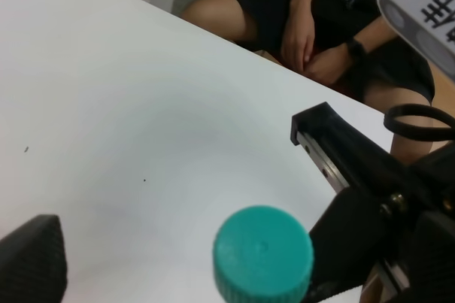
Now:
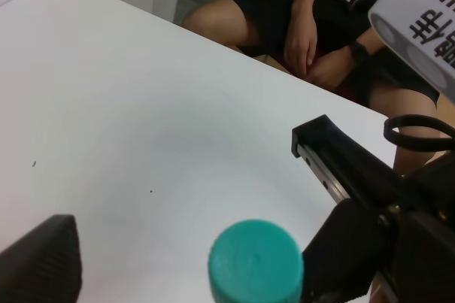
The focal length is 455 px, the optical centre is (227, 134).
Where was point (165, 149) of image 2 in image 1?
[161, 140]
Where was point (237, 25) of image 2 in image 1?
[235, 19]
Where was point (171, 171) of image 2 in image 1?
[167, 161]
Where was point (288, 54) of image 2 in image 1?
[285, 50]
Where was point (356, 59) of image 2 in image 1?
[353, 56]
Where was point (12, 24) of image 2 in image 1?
[9, 9]
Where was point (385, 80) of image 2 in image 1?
[381, 78]
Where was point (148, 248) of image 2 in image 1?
[143, 237]
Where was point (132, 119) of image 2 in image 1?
[129, 109]
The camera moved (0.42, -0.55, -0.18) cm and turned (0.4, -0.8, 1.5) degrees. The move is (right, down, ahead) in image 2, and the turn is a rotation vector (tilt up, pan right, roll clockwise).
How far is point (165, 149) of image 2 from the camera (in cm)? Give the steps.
Same point in image 1: (161, 140)
Lens distortion: small
With the camera's turn undone = (161, 140) rotated by (-0.4, 0.8, -1.5) degrees = (168, 145)
Parallax in y = 145 − 149 = -4 px, too small to triangulate
Estimated depth ≈ 50.5 cm
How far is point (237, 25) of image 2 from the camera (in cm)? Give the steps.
Same point in image 1: (235, 19)
Lens distortion: small
With the camera's turn undone = (235, 19) rotated by (-0.4, 0.8, -1.5) degrees = (238, 22)
Parallax in y = 22 − 25 = -3 px, too small to triangulate
Estimated depth ≈ 110.7 cm
